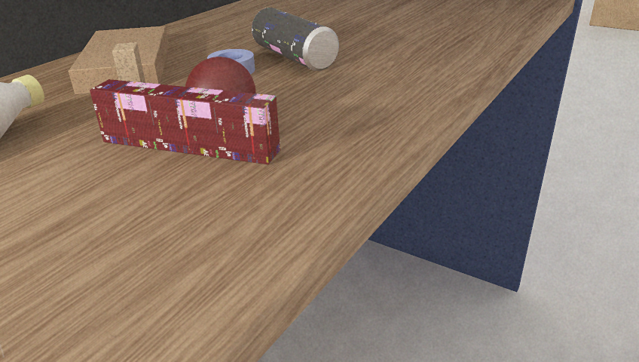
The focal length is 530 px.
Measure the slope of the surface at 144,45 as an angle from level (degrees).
0
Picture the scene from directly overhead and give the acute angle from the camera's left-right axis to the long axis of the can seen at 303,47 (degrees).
55
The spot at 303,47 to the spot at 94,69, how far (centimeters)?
23.6
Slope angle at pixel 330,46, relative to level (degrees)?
90
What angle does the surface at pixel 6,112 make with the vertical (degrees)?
3
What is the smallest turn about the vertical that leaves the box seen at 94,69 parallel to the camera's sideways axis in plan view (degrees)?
80
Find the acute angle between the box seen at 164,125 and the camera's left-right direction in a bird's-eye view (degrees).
18
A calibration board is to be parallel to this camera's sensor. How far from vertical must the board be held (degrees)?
31
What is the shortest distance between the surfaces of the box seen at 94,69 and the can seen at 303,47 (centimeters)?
11.7
